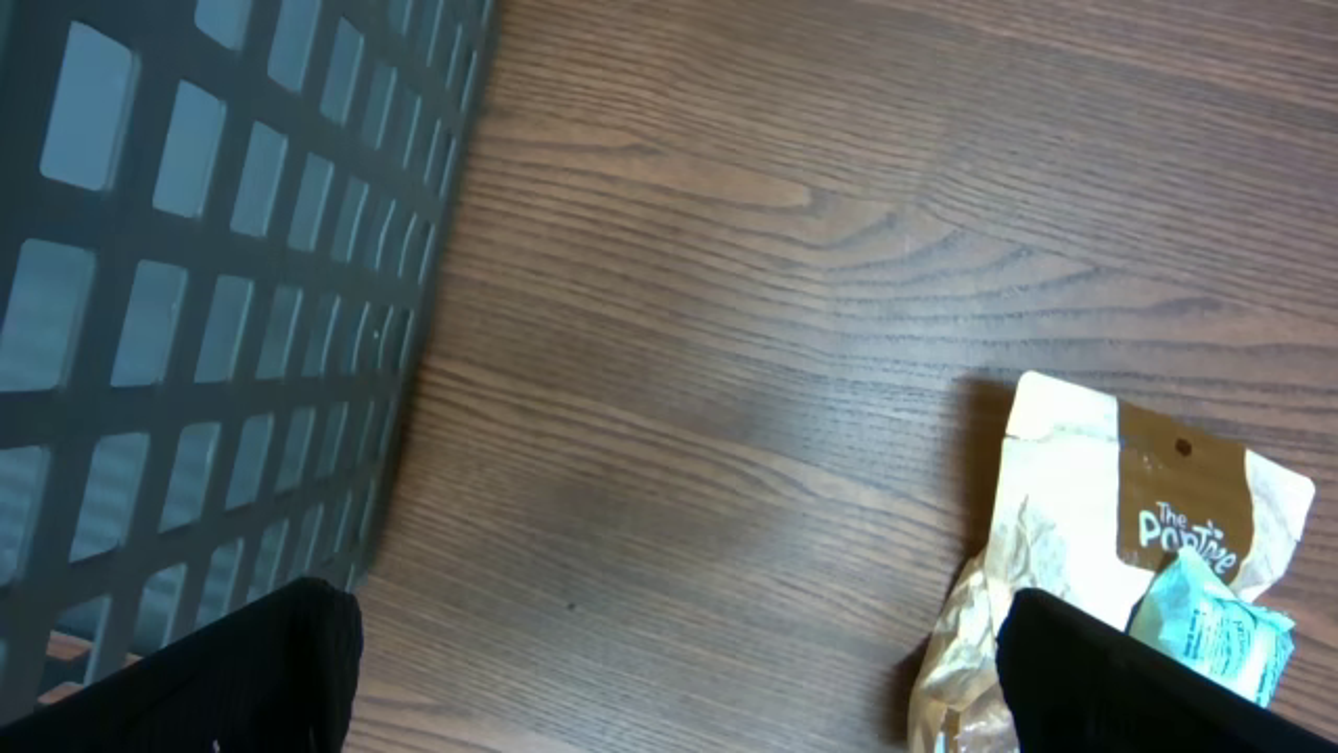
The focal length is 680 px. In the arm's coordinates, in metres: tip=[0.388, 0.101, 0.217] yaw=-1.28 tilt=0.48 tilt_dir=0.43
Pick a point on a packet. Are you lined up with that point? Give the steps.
Packet: at (1219, 634)
Going straight down, the gripper lands at: (701, 459)
Offset right in the picture: about 0.186 m
Offset up in the picture: about -0.052 m
Picture right, in the arm's axes = (cos(yaw), sin(yaw)) = (cos(-1.28), sin(-1.28)) = (0.287, -0.958)
Picture up, in the arm's axes = (-sin(yaw), cos(yaw)) = (0.958, 0.287)
Move = offset right * picture right + offset up * picture up = 0.186 * (0.287, -0.958) + (-0.052) * (0.958, 0.287) = (0.004, -0.193) m
Goal = tip + move = (0.388, 0.101) + (0.004, -0.193) = (0.392, -0.092) m
Length of the move = sqrt(0.004^2 + (-0.193)^2) = 0.193 m
Lined up (within 0.02 m)? 0.193 >= 0.02, so no
